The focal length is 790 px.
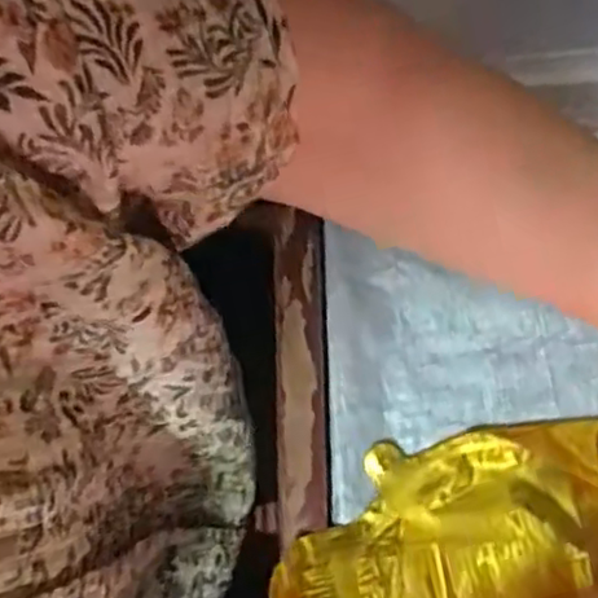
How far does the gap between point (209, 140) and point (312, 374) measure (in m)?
0.14

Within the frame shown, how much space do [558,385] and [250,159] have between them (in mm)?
180

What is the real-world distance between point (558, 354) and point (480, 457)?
5.8cm

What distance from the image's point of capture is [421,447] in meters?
0.34

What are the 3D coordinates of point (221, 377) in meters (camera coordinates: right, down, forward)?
(-0.030, 0.033, 0.345)

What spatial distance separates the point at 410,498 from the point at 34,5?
0.24 metres

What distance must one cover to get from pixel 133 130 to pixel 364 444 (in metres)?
0.18

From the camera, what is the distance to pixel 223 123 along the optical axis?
0.23 m

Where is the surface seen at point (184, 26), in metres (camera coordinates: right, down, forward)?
(-0.029, -0.071, 0.212)

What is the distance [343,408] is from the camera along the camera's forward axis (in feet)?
1.13

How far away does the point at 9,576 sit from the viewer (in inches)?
10.10

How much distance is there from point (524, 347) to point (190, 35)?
20.6 cm

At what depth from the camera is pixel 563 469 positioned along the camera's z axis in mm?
330

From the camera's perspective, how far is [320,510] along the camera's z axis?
337 millimetres

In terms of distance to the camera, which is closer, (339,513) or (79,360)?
(79,360)

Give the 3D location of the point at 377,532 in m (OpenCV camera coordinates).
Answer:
(0.035, 0.100, 0.338)

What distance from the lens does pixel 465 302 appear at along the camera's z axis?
0.35 meters

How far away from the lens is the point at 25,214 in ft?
0.68

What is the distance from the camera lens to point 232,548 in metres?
0.41
